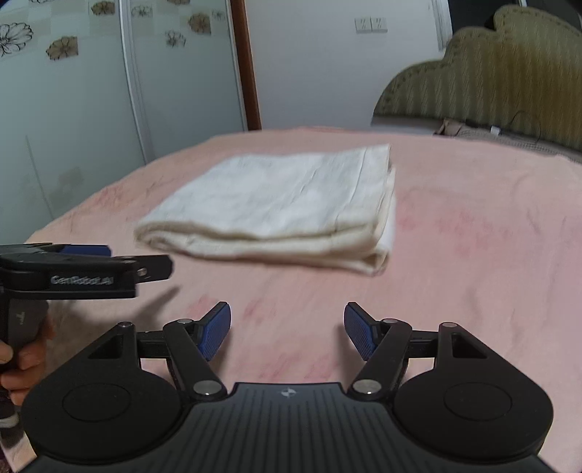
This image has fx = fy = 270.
Tell me whether pixel (320, 299) is closer to the camera than pixel (230, 377).
A) No
B) Yes
Answer: A)
How far into the scene is pixel (383, 184), counting from the camera?
A) 284 mm
B) 597 mm
Answer: A)
Of pixel (284, 98) and pixel (171, 58), which has the smaller depth?
A) pixel (284, 98)
B) pixel (171, 58)
Answer: B)
i need the depth for pixel (317, 59)
A) 2356 mm
B) 1340 mm
Answer: B)
In this picture, how far from the camera is pixel (282, 368)?
A) 250 mm
B) 158 mm
Answer: B)
What is the Euclidean distance between pixel (317, 59) and pixel (171, 58)?
A) 329 mm
B) 530 mm
C) 204 mm
D) 854 mm
Answer: D)
Pixel (282, 368) is how far from pixel (383, 184)?
A) 112 mm
B) 837 mm
C) 220 mm
D) 429 mm
Answer: C)
